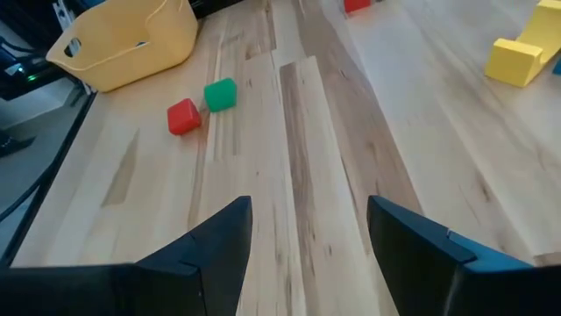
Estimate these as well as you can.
The surface at 258,137 vs the surface at 244,36: is the first one farther from the camera? True or false? false
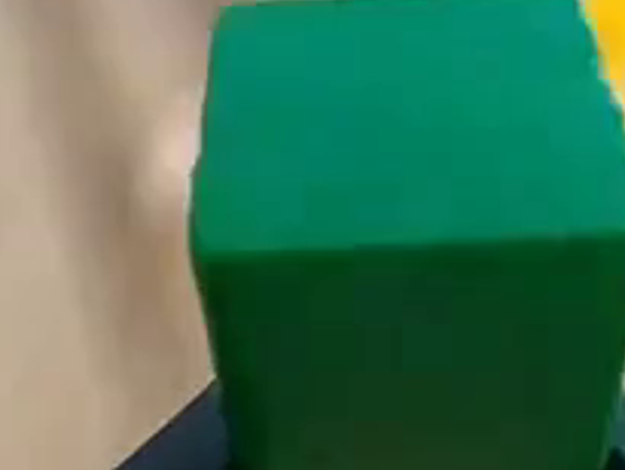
The green wooden block at pixel 419,300 vs the surface at 38,364: is the first one farther from the camera? True or false? false
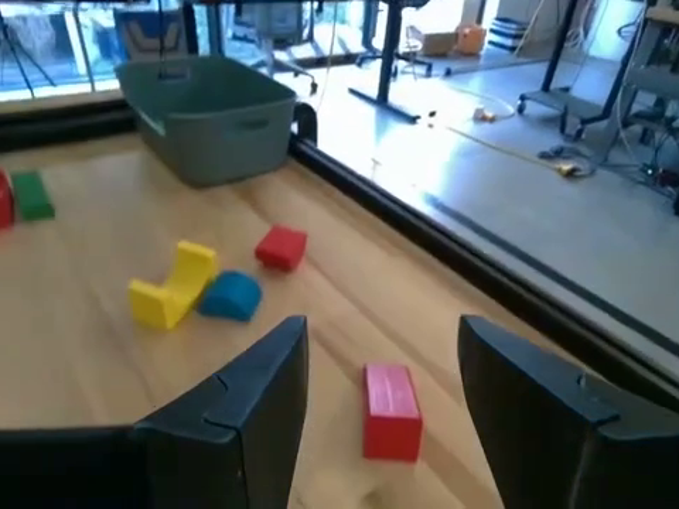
The surface at 550,310 vs the red bar block at pixel 389,410: is the first one farther from the camera? True or false? true
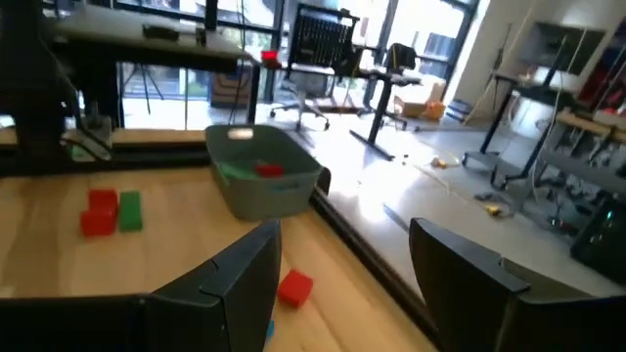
The surface at 14,249 vs the surface at 348,115: is the first one farther from the camera? True or false? false
